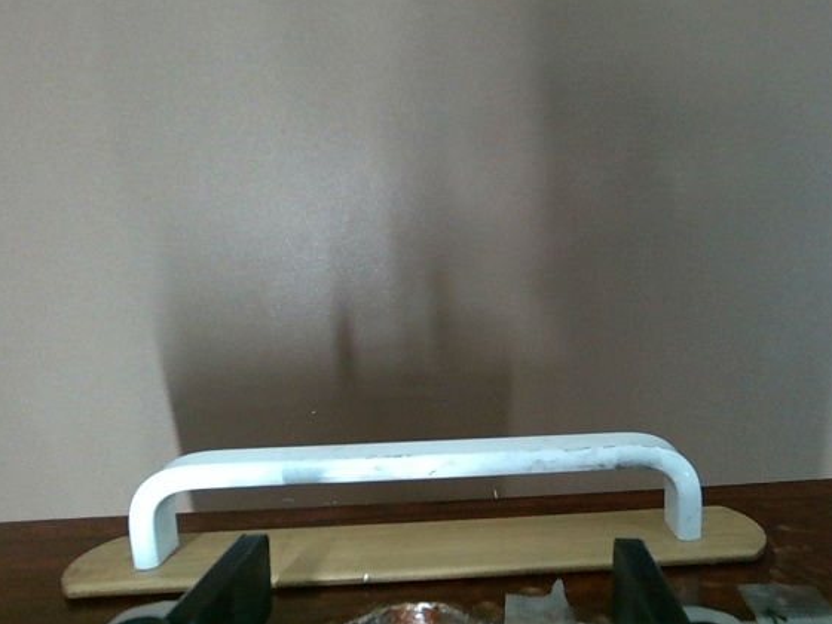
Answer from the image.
sideways offset of the handle seen at (615, 450) from fingertips - right by 5.0 cm
Vertical TCP aim correction toward the handle seen at (615, 450) (wrist cam) - up
the handle seen at (615, 450) z-depth - 16.5 cm
